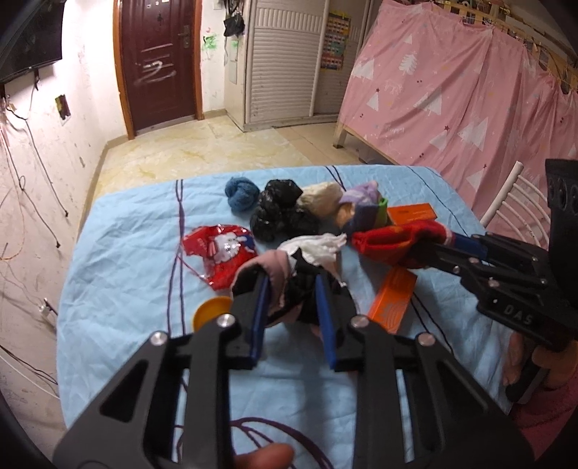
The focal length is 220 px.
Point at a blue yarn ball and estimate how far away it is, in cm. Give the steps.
Position in the image: (241, 191)
Edges: (227, 198), (258, 187)
Size in pixels = √((258 - 227)² + (198 - 187)²) = 33 px
Physical size ≈ 3.3 cm
Distance from the camera = focal length × physical size / size in pixels = 220 × 3.3 / 33 = 22.0 cm
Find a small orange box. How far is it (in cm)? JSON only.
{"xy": [388, 308], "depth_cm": 15.2}
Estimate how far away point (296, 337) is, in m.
0.15
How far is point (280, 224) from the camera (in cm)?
19.4
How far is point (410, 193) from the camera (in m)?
0.30
